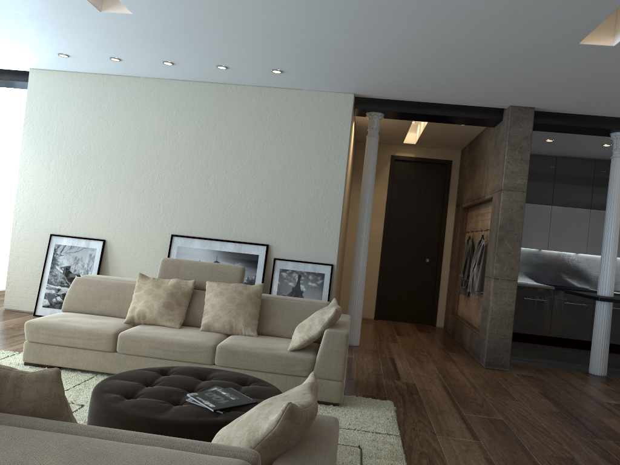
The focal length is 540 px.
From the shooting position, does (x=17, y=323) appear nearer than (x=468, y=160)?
Yes

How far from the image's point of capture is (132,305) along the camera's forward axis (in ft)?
15.1

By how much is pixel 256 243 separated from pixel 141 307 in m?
2.03

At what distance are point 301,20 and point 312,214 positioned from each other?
246 centimetres

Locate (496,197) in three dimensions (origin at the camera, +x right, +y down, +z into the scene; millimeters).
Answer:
(2194, -410, 6329)

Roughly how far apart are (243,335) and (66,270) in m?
3.10

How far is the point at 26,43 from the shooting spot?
5.66 metres

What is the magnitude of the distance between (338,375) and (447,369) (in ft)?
7.39

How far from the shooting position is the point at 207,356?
411 centimetres

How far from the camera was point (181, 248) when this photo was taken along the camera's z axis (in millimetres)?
6377

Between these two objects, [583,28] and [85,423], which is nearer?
[85,423]

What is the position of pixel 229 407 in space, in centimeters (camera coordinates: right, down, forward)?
(-41, 88, 269)

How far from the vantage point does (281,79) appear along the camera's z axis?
600 centimetres

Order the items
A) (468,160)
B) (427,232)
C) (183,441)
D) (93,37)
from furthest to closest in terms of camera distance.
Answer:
1. (427,232)
2. (468,160)
3. (93,37)
4. (183,441)

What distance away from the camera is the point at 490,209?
698cm

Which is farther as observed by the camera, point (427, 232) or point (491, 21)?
point (427, 232)

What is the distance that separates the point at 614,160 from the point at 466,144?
2446 mm

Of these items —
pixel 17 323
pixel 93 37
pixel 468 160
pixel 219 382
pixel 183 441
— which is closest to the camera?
pixel 183 441

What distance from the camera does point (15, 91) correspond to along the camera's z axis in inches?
316

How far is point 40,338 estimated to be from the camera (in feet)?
13.9

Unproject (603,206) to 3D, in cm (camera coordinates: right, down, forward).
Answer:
(468, -42, 856)

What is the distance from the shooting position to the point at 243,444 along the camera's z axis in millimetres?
1616

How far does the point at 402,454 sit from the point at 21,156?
19.0 feet
